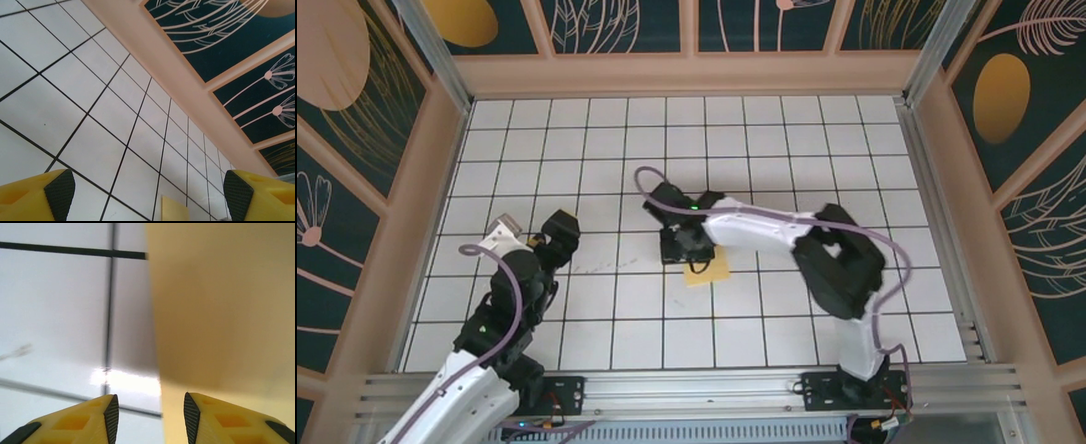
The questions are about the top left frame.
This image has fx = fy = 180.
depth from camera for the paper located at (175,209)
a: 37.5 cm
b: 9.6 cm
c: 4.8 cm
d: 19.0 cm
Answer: a
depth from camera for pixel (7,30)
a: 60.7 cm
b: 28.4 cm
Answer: b
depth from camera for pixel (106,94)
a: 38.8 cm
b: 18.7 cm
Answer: a
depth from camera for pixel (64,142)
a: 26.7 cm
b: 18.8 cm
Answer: a
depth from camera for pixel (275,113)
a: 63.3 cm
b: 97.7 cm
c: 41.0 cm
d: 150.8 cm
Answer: a
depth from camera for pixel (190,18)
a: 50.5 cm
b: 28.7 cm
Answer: a
